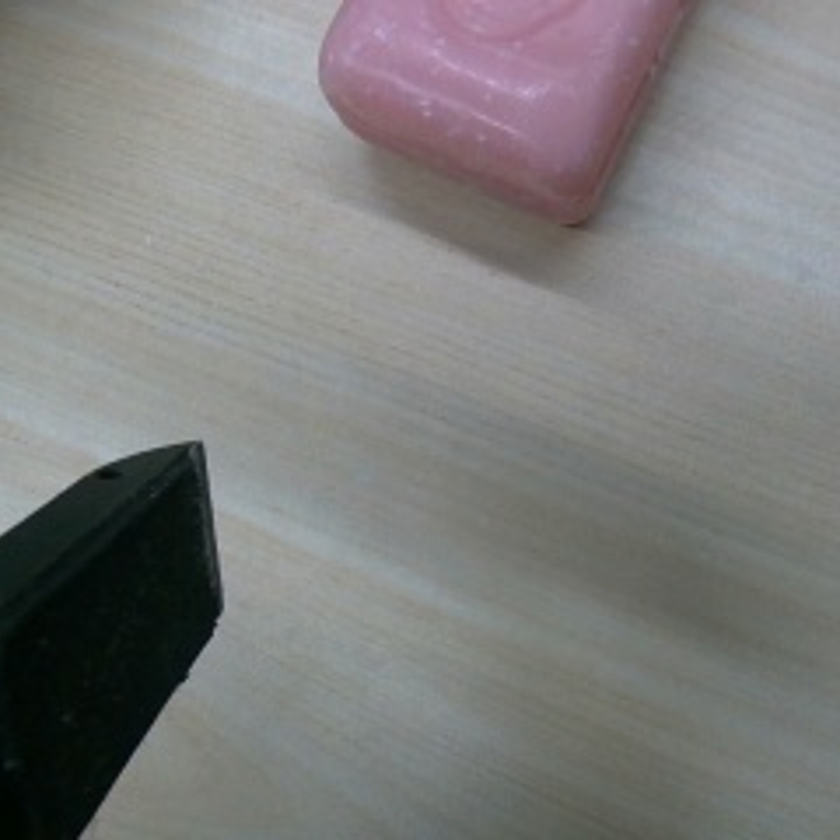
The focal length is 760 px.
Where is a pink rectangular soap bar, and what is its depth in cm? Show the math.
Position in the image: (488, 85)
Edges: (341, 112), (635, 112)
Apparent span = 635 - 341 = 294 px
Actual span ≈ 5.1 cm
Depth = focal length · actual span / apparent span = 760 · 5.1 / 294 = 13.2 cm
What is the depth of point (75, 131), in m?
0.161
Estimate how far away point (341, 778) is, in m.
0.144
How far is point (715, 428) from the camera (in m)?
0.143
